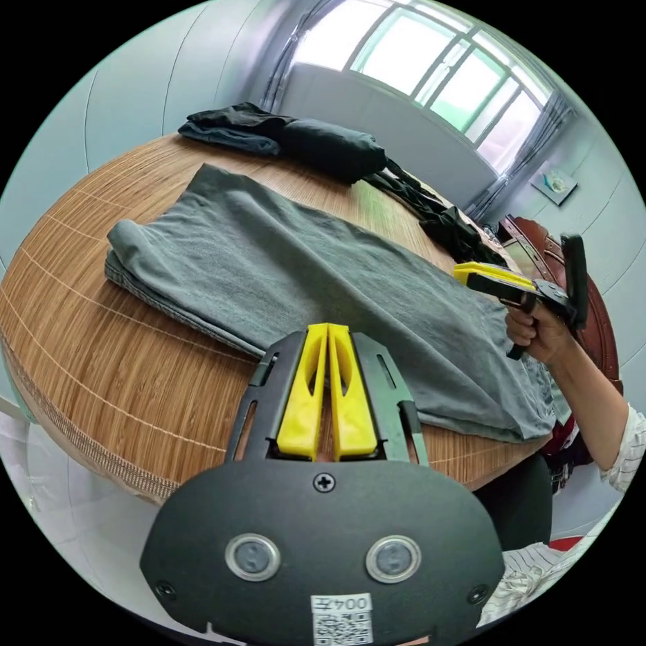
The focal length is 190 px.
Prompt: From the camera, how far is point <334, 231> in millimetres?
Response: 299mm

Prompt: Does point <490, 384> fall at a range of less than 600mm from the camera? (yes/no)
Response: Yes

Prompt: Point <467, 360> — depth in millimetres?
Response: 264mm

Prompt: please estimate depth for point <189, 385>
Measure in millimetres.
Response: 134mm

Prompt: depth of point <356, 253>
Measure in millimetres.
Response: 286mm

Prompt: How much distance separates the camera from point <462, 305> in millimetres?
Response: 347mm

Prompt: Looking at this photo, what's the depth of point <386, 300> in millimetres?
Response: 255mm

